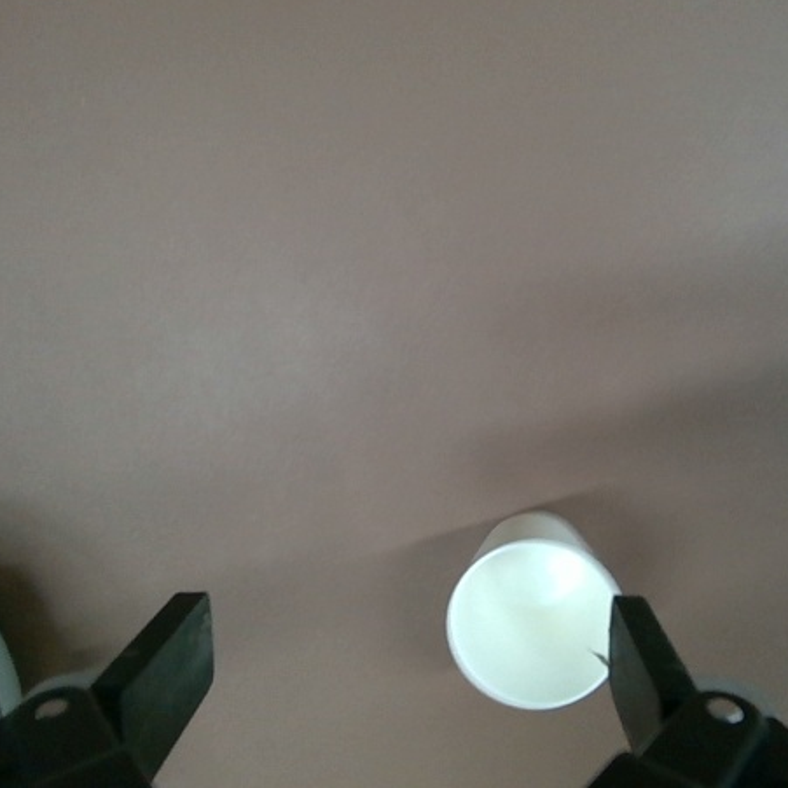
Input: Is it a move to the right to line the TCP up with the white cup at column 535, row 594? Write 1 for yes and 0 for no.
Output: 1
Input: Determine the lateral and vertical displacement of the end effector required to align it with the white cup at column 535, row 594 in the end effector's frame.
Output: 0.056m to the right, 0.078m down
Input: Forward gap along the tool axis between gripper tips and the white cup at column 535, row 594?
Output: 0.206m
